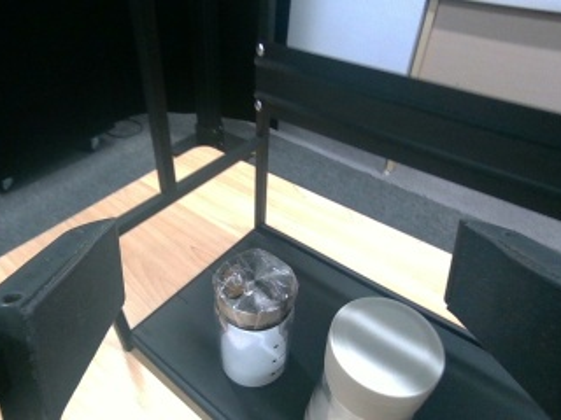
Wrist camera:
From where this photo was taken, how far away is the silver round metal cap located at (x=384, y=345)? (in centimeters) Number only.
20.9
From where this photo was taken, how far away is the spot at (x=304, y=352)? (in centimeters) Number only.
37.3
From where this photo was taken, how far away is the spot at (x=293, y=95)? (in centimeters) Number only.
33.2
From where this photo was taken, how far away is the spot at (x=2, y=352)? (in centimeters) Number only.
5.8
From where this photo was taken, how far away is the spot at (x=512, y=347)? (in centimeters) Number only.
8.2
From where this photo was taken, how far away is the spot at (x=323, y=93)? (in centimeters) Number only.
31.3
